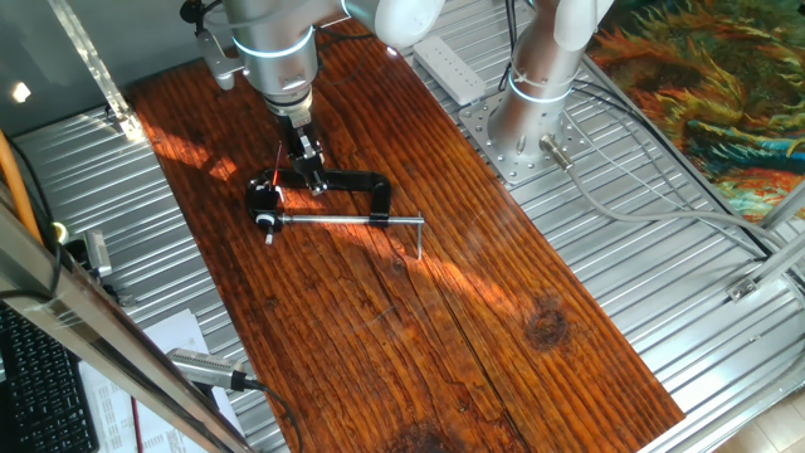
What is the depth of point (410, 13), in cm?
64.7
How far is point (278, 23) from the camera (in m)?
0.67
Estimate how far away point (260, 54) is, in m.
0.72
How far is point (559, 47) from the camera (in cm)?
99.2
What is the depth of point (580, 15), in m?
0.92
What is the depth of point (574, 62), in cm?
103.9
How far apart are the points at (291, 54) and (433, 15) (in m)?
0.18
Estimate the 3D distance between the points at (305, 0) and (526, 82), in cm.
54.3
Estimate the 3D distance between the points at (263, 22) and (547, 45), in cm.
53.5
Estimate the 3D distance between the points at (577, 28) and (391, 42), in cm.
42.6
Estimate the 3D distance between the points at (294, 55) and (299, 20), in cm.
4.9
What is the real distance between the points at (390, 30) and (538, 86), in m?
0.50
